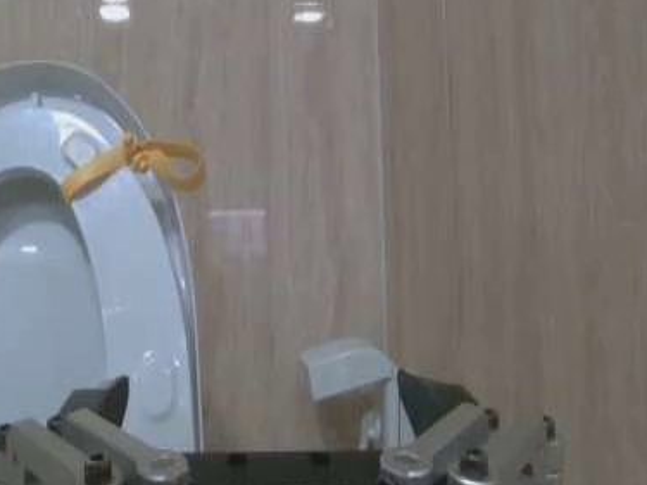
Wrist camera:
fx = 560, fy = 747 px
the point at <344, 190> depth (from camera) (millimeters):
952
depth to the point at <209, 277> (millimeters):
896
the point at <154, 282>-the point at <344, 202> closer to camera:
point at <154, 282>
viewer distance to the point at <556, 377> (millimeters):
512
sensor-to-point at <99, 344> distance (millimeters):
566
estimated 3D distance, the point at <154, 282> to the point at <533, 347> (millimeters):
361
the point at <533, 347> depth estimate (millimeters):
541
